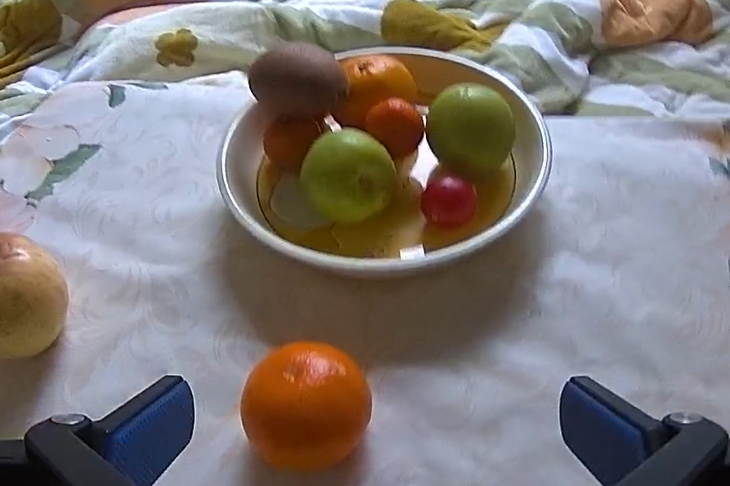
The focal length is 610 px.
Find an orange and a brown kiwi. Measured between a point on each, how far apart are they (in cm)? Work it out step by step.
Orange: pixel (305, 405), depth ≈ 23.7 cm
Brown kiwi: pixel (297, 81), depth ≈ 33.6 cm
Offset across the image ≈ 15.7 cm
Depth offset = 33.6 − 23.7 = 9.9 cm
Distance = √(offset across the image² + depth offset²) = √(15.7² + 9.9²) = 18.6 cm
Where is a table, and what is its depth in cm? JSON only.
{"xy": [651, 309], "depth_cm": 29.8}
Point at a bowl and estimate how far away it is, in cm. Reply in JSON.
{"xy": [532, 183], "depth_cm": 32.2}
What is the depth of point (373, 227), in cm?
34.2
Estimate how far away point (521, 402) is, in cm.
27.2
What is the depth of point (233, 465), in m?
0.260
